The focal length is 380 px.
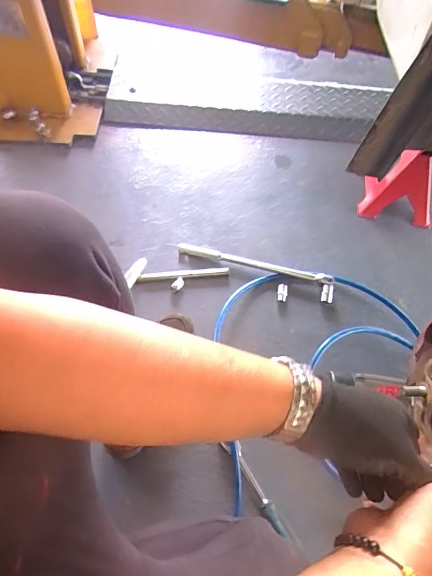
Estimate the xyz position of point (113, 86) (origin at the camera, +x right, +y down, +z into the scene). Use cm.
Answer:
(-30.3, -59.4, 111.2)

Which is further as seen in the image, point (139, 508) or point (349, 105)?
point (349, 105)

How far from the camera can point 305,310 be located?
84.1cm

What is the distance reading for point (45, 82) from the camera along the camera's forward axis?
105.1 cm

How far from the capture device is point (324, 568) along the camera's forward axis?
26.3 cm

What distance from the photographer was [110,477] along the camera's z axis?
2.101ft

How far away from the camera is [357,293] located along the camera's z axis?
2.772ft

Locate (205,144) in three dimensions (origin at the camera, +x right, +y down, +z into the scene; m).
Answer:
(-0.028, -0.398, 1.045)

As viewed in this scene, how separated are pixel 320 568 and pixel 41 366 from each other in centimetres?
23.6

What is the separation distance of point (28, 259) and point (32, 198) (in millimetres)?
53

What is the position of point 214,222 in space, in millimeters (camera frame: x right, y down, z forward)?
(-5, -161, 932)

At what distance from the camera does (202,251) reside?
2.866 ft

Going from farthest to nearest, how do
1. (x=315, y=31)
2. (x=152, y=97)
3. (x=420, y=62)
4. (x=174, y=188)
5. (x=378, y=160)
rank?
(x=152, y=97) > (x=174, y=188) > (x=315, y=31) > (x=378, y=160) > (x=420, y=62)

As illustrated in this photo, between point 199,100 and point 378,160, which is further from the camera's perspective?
point 199,100

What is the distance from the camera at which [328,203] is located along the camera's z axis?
97.2 centimetres

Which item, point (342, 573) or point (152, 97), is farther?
point (152, 97)

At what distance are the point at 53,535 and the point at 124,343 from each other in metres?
0.20

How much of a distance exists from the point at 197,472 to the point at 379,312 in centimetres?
51.1

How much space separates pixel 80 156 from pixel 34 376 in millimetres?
913

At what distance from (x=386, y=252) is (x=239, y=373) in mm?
754

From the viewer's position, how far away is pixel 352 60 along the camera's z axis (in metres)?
1.20

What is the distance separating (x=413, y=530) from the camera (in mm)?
261

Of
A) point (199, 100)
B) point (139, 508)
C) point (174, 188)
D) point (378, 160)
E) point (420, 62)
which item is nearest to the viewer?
point (420, 62)
